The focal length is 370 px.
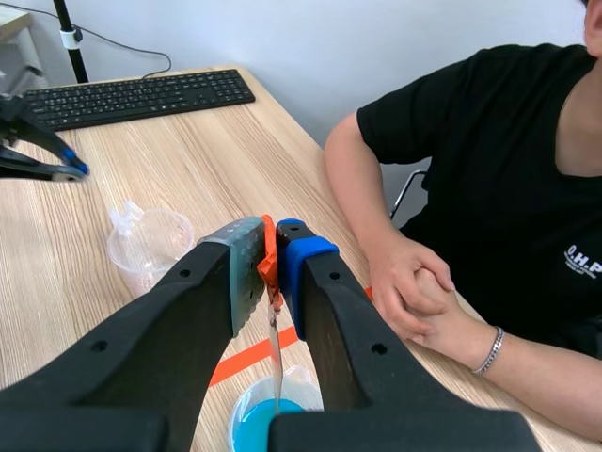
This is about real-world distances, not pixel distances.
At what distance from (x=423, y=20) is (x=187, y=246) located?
0.668m

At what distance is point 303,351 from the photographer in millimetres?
449

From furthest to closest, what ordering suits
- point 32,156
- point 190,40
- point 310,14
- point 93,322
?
point 190,40
point 310,14
point 32,156
point 93,322

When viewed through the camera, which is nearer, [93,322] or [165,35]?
[93,322]

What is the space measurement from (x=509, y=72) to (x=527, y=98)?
0.045 m

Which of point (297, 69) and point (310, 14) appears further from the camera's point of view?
point (297, 69)

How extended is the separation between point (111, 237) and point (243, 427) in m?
0.246

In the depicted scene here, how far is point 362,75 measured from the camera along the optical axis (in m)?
0.862

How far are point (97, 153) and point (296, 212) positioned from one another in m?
0.352

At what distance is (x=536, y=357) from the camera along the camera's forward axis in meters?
0.430

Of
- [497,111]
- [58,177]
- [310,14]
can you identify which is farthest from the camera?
[310,14]

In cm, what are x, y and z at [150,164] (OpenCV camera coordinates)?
(-26.3, -10.1, 62.1)

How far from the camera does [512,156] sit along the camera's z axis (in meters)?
0.520

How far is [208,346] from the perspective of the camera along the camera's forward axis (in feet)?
0.301

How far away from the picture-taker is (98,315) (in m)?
0.436

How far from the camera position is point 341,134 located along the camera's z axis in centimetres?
65.1

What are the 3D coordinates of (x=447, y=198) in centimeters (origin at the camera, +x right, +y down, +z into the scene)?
(24.3, -4.5, 63.6)

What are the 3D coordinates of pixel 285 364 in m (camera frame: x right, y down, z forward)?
(-0.025, 0.166, 0.435)

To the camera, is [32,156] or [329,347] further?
[32,156]

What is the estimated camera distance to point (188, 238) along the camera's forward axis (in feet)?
1.471

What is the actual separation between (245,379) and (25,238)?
0.352 m

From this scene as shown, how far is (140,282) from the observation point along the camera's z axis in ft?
1.346

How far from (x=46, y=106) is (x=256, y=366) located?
1.947 feet
